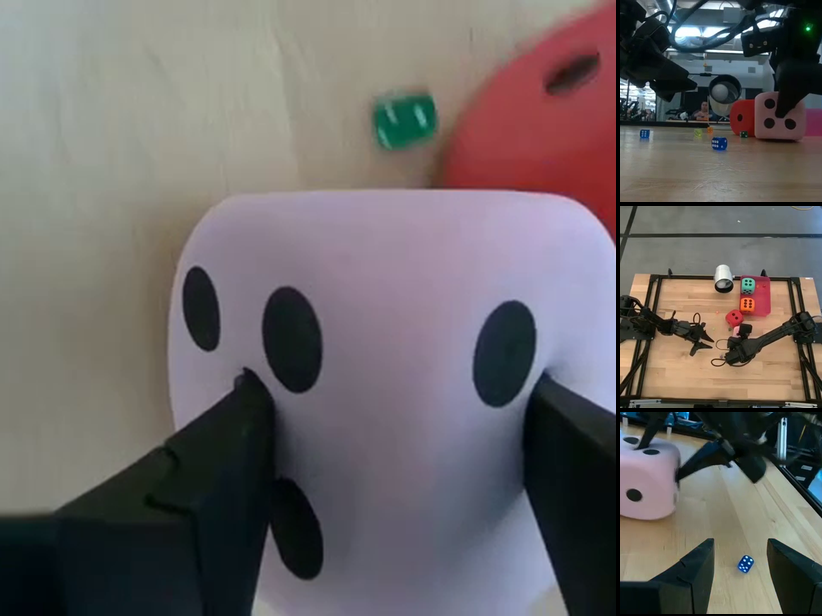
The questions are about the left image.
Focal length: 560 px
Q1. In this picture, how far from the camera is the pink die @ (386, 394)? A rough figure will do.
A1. Its depth is about 3 in.

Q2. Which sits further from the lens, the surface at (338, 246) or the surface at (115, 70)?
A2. That would be the surface at (115, 70).

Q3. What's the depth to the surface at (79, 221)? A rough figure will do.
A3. I'd estimate 5 in.

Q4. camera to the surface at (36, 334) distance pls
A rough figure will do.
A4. 5 in, roughly.

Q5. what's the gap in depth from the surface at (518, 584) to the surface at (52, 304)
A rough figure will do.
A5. Around 1 in, I think.

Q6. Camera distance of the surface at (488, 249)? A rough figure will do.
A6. 3 in.

